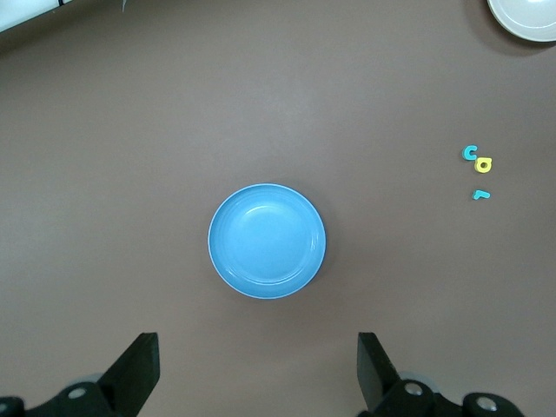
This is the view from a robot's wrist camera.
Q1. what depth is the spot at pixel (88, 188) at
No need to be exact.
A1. roughly 59 centimeters

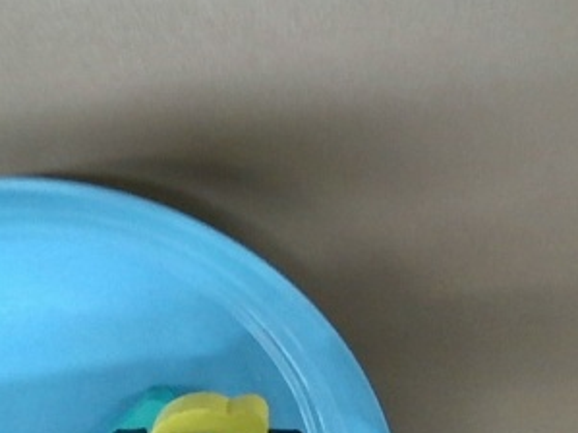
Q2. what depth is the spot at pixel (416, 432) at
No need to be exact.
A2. roughly 22 centimeters

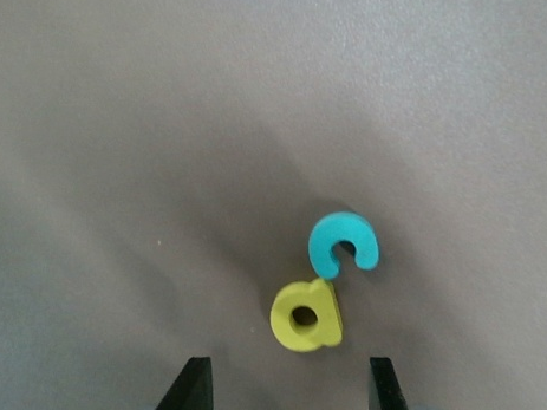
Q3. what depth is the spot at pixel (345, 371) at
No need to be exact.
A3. roughly 18 centimeters

